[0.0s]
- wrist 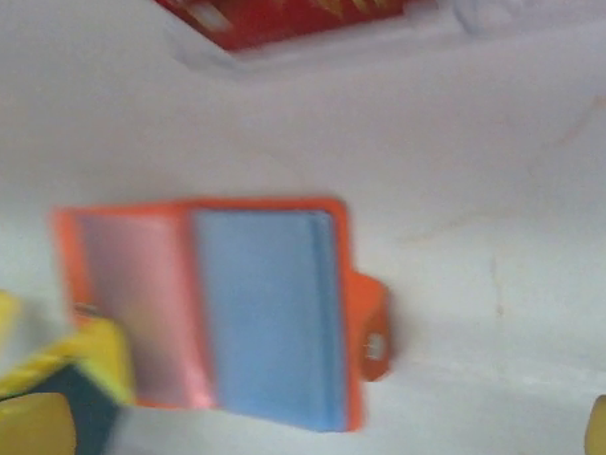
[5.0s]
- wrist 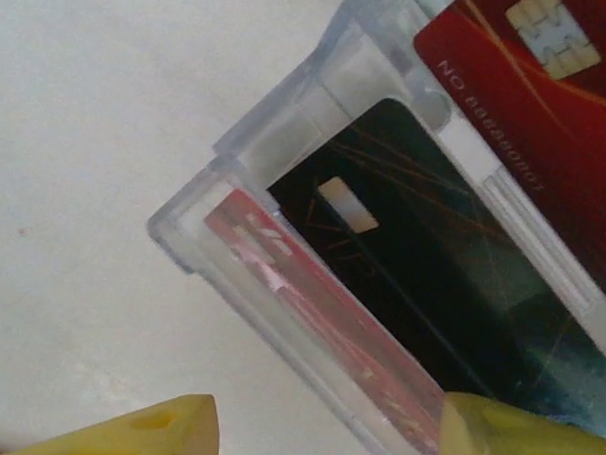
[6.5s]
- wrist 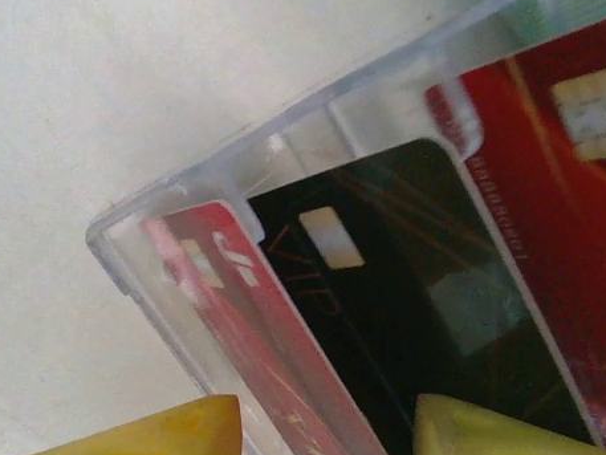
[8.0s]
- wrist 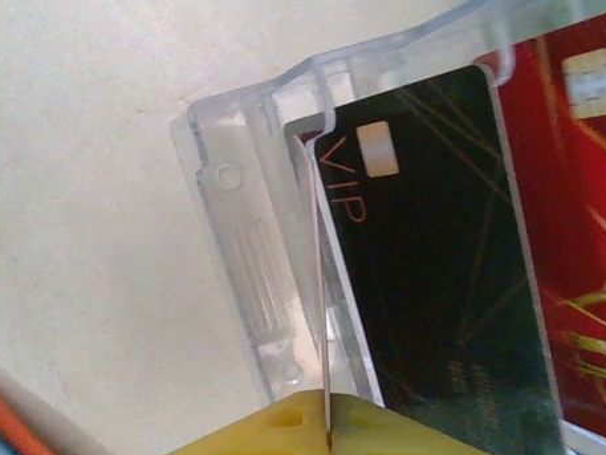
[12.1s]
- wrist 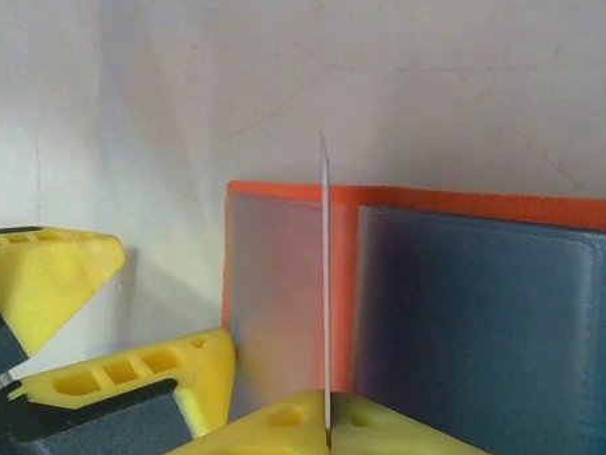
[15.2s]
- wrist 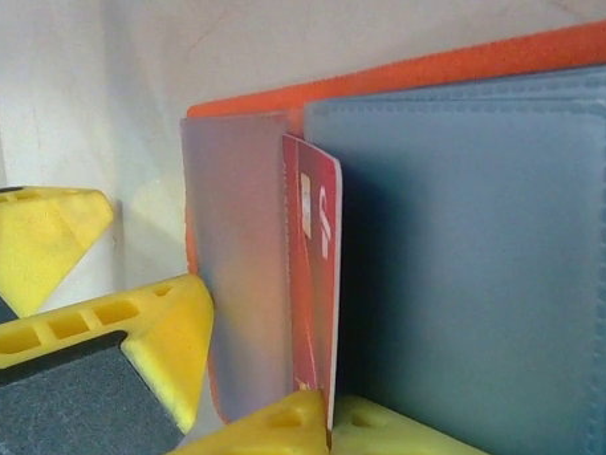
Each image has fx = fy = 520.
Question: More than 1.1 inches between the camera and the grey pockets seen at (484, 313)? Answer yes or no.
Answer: Yes

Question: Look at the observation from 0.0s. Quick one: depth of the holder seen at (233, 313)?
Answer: 9.5 inches

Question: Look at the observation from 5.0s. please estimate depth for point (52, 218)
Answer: 5.3 inches

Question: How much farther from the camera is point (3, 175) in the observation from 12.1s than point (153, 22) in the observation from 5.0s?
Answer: 13.9 inches

